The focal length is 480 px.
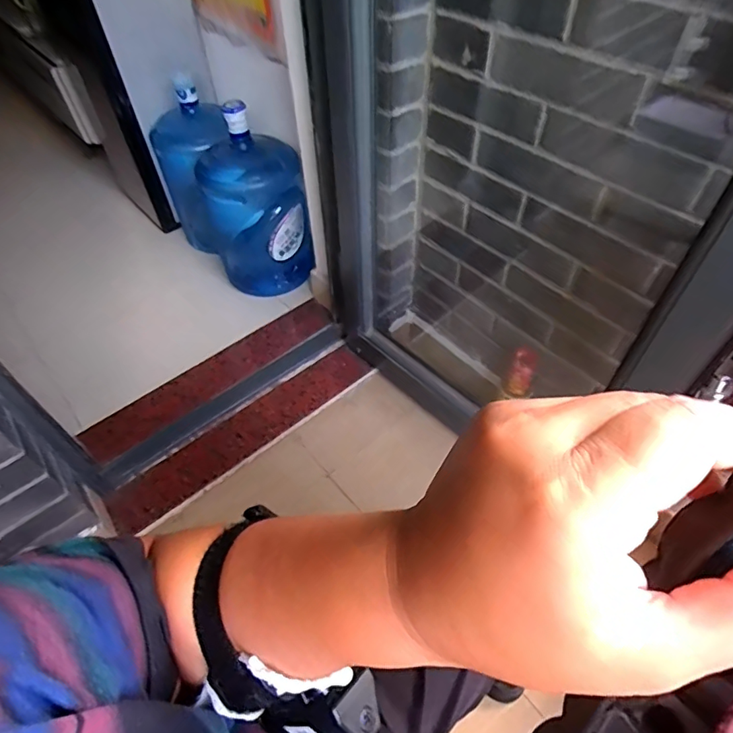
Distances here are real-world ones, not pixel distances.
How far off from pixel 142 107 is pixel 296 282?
2.173 feet

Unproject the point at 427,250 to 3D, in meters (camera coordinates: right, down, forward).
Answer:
(0.140, -0.266, 1.096)

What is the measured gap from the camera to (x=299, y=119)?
3.361 feet

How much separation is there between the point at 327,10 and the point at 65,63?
111.0 cm

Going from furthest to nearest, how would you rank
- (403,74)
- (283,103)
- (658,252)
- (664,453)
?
(283,103)
(403,74)
(658,252)
(664,453)

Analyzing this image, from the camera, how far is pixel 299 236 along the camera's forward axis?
1.33 metres

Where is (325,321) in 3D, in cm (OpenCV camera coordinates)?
(-11.6, -12.7, 136.6)

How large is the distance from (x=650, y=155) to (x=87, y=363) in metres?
1.82

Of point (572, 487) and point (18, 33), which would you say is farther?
point (18, 33)

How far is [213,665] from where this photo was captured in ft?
0.79

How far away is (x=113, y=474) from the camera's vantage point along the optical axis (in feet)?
3.49

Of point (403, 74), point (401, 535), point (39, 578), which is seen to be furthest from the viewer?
point (403, 74)

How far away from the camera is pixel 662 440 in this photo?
11.7 cm

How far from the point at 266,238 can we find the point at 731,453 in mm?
1278

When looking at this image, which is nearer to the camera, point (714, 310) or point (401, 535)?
point (401, 535)

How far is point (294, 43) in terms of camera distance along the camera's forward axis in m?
0.89

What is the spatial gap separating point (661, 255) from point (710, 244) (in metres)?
0.20

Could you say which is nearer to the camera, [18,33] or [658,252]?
[658,252]

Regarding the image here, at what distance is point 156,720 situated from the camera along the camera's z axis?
0.20 m

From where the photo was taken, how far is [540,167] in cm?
117.4

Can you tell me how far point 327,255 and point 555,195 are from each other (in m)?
0.58

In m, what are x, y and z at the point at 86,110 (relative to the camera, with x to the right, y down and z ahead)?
(-0.925, -0.844, 1.577)

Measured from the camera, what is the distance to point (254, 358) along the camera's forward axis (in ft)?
4.25
